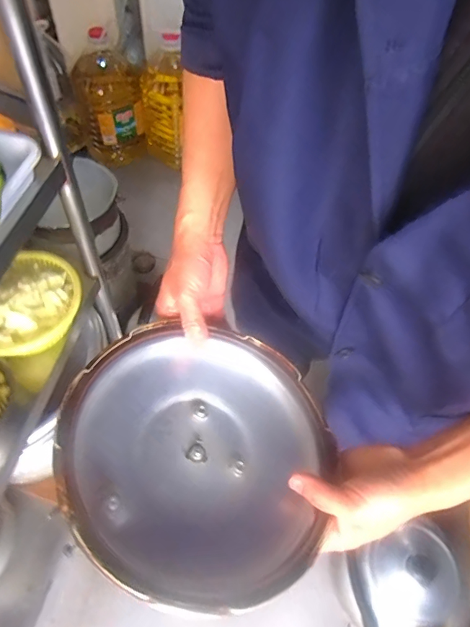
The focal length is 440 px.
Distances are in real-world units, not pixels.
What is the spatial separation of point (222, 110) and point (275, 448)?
0.353 metres

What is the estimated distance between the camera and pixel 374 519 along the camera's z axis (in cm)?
40.4

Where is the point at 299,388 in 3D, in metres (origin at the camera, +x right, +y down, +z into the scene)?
(0.071, 0.083, 0.502)

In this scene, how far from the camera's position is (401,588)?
0.947 metres

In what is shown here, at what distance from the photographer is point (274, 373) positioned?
509mm

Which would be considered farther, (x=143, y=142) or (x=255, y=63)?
(x=143, y=142)

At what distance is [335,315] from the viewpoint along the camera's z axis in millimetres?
420

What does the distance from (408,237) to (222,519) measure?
0.299 meters

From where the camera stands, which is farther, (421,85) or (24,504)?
(24,504)

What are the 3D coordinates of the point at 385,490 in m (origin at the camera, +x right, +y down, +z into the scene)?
(0.133, 0.156, 0.405)

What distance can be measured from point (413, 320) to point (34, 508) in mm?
1065

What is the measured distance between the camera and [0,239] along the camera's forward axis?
57.8cm

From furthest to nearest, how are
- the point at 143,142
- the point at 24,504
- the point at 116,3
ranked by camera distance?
the point at 143,142
the point at 116,3
the point at 24,504

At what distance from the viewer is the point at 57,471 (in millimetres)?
367

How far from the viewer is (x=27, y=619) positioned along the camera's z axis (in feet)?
3.165

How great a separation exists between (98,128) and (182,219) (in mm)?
1433

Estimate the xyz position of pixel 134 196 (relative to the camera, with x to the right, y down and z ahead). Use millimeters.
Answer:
(-434, -506, 1875)

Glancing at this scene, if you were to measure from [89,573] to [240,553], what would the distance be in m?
0.843

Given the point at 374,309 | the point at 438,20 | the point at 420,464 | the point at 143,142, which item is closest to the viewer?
the point at 438,20

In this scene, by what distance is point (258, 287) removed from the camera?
0.528 metres

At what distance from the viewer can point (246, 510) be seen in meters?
0.423

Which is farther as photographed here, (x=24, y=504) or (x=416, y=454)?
(x=24, y=504)

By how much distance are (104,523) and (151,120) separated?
172.1 cm
